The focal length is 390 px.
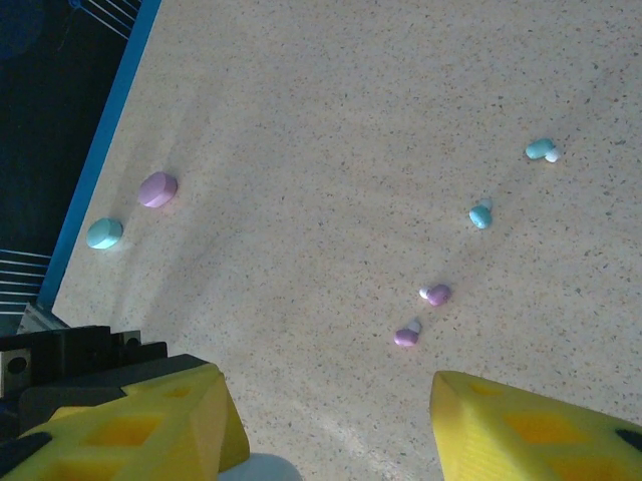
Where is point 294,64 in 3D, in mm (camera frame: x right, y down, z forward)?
(-36, -234, 507)

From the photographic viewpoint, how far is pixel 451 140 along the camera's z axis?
391 millimetres

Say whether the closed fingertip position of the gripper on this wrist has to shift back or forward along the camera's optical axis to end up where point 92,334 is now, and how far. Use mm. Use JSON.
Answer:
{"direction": "forward", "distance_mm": 56}

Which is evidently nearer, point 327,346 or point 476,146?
point 476,146

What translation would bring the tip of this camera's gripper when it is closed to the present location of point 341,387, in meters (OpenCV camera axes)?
(0.018, 0.111, 0.307)

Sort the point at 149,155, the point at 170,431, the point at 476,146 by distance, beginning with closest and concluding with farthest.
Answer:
the point at 170,431 → the point at 476,146 → the point at 149,155

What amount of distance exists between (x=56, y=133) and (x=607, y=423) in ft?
2.70

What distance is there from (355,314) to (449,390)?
0.33 meters

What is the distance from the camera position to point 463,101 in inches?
15.43

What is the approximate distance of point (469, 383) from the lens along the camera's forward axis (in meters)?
0.08

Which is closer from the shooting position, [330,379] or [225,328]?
[330,379]

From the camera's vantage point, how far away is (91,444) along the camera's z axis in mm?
62

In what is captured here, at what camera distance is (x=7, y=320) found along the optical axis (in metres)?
0.69

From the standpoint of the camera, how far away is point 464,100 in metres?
0.39

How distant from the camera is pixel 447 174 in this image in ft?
1.27

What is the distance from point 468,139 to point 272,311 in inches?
11.03

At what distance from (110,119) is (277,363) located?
54.9 cm

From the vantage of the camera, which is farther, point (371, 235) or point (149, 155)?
point (149, 155)

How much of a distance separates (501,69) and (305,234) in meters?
0.26

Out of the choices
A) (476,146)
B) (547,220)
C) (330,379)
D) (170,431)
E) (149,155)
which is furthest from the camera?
(149,155)

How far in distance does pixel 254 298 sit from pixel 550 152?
0.34 m

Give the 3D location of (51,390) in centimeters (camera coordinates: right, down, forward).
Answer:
(-8.3, 4.5, 12.0)

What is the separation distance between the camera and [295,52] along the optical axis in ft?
1.68

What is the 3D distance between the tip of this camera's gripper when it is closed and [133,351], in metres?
0.10

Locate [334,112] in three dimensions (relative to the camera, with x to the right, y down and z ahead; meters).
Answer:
(0.014, -0.156, 0.464)

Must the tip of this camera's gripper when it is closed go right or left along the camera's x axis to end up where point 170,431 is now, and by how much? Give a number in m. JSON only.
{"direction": "left", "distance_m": 0.026}

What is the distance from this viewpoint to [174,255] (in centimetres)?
55.0
